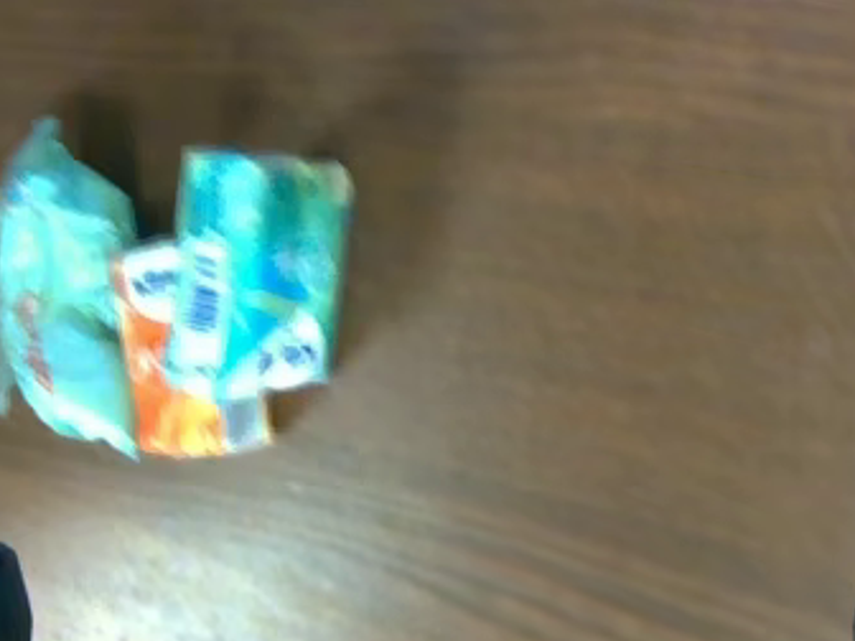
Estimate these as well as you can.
Which of the image's two halves, right or left, should you print if you want the orange pack out of the print?
Right
Cropping in from just one edge, from which edge, top or bottom, would the orange pack survive longer than the packet at column 263, row 214?
Top
Which image half, left or right, should the arm drop a lid in so it shares a side with the orange pack?
Left
